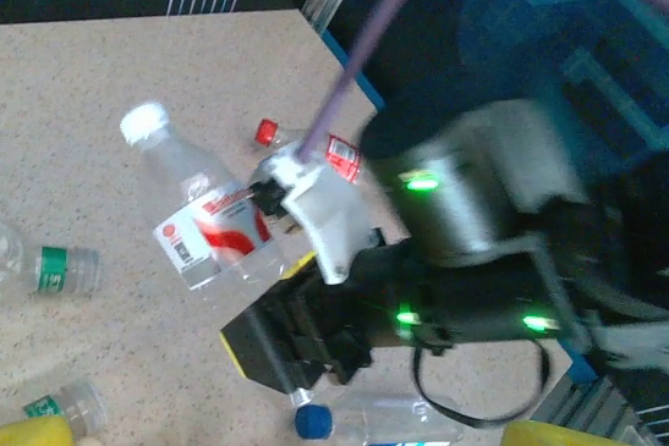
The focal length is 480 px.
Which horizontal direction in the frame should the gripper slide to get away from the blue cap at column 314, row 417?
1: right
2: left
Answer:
2: left
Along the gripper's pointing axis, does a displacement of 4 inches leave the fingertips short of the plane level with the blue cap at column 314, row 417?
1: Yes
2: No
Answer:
1: Yes
